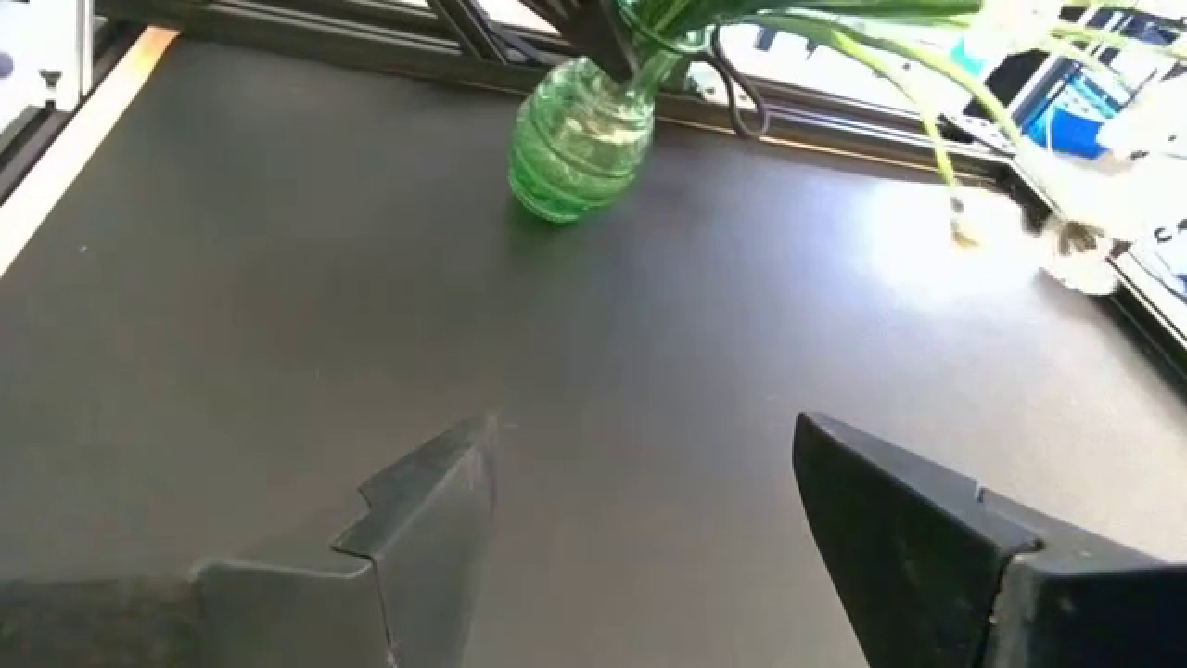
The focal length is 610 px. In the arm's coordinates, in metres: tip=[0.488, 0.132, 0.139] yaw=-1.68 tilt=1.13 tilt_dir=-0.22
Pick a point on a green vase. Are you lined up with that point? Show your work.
Green vase: pixel (587, 114)
Going straight down, the gripper lands at: (540, 657)
Error right in the picture ≈ -0.007 m, after correcting for the viewing angle (in raw pixels, the point is right of the landing spot)
Error up in the picture ≈ 0.229 m
Picture right, in the arm's axes = (cos(yaw), sin(yaw)) = (cos(-1.68), sin(-1.68)) = (-0.109, -0.994)
Picture up, in the arm's axes = (-sin(yaw), cos(yaw)) = (0.994, -0.109)
Move = error right * picture right + error up * picture up = -0.007 * (-0.109, -0.994) + 0.229 * (0.994, -0.109) = (0.228, -0.018) m
Goal = tip + move = (0.488, 0.132) + (0.228, -0.018) = (0.716, 0.114) m
Distance to move = sqrt(0.228^2 + (-0.018)^2) = 0.229 m
Lined up (within 0.02 m)? 0.229 >= 0.02, so no
